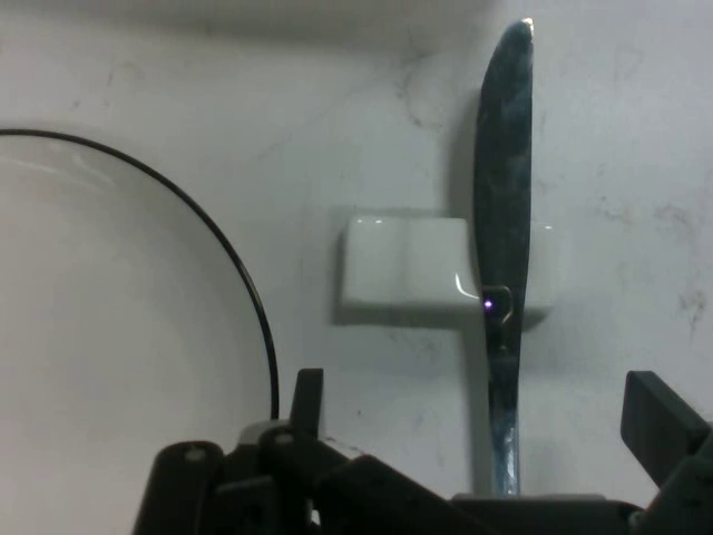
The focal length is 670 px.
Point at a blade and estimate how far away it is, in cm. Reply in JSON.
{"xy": [504, 144], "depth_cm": 21.1}
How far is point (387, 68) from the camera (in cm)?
24.3
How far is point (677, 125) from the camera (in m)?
0.24
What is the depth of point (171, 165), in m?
0.24
